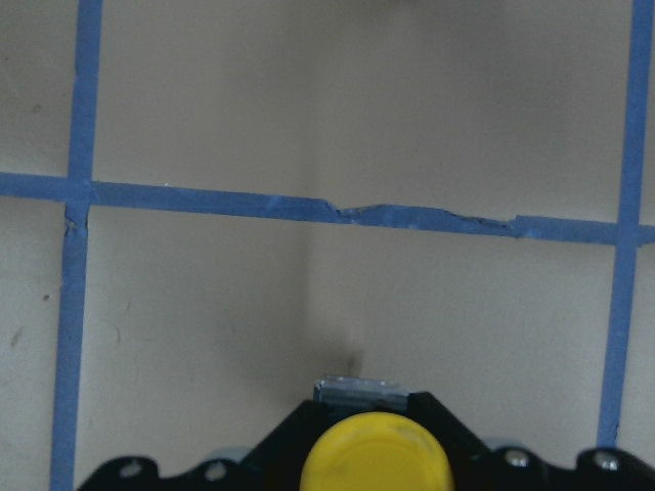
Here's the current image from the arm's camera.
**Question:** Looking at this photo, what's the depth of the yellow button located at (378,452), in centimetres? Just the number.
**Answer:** 12.0

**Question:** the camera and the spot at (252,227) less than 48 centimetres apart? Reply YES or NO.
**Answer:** YES

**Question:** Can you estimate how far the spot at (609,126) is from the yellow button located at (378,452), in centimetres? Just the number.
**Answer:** 17.6

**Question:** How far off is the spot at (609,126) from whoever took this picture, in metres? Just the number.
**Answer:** 0.209

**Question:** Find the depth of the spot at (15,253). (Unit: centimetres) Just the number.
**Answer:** 20.0

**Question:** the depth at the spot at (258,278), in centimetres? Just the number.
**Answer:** 20.5

